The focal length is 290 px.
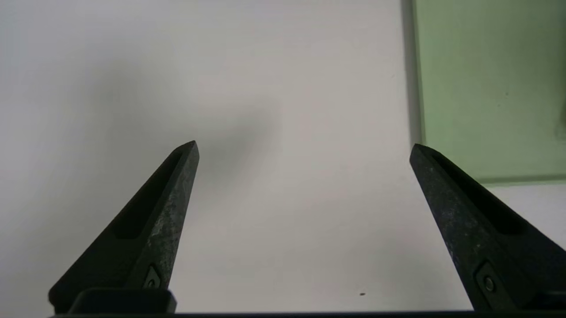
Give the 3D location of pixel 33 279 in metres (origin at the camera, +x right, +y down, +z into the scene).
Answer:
(-0.235, 0.112, 0.267)

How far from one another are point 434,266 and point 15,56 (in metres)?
0.454

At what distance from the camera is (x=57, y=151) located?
274 mm

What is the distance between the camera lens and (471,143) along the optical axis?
26.8cm

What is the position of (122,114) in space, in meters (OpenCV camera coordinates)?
(-0.156, -0.045, 0.276)

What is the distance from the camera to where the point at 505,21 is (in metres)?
0.273

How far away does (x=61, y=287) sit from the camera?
0.198 ft

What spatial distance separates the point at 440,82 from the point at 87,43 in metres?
0.347

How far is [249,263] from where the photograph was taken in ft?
0.874

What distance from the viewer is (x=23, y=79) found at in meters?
0.278

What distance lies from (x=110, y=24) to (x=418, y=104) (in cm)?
31.3

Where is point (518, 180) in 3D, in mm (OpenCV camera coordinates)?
(223, 19, 265)

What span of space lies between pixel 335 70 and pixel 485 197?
214mm

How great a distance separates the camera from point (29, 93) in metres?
0.278

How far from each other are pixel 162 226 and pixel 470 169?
0.923ft

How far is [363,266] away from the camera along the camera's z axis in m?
0.265

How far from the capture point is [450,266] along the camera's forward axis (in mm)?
264

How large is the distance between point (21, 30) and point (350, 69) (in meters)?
0.328
